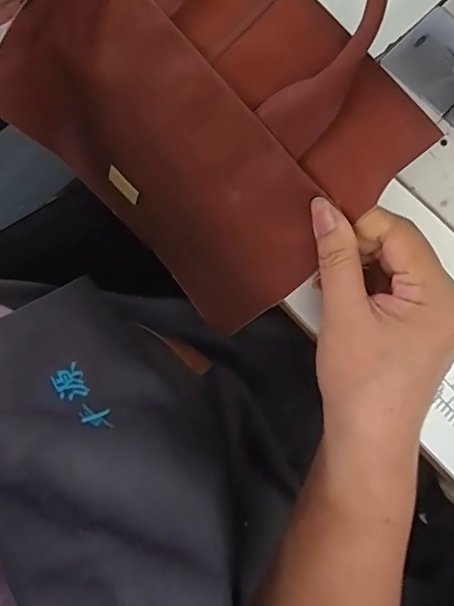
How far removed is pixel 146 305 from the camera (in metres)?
0.392

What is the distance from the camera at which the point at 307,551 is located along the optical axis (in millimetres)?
273

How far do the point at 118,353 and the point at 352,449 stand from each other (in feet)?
0.431

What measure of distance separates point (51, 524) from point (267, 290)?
15.3 cm

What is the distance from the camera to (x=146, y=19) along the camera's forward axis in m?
0.259

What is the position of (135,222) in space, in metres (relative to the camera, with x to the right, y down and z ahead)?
(-0.067, -0.063, 0.360)

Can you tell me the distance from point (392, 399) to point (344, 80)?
15.6 cm

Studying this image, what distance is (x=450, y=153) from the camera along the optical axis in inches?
11.82

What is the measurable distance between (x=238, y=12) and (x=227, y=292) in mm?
175

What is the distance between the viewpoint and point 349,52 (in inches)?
8.89

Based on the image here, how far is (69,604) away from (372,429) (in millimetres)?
133

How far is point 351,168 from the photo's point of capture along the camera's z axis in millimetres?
244

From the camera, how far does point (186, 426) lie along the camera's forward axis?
295mm

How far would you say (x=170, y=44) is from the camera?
0.844ft

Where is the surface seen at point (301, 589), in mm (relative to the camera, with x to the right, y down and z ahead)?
(38, 132, 277)

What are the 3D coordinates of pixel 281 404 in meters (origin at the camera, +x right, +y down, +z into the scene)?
(0.047, 0.076, 0.436)

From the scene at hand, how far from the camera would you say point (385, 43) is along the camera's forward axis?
0.300m

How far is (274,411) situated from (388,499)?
0.631ft
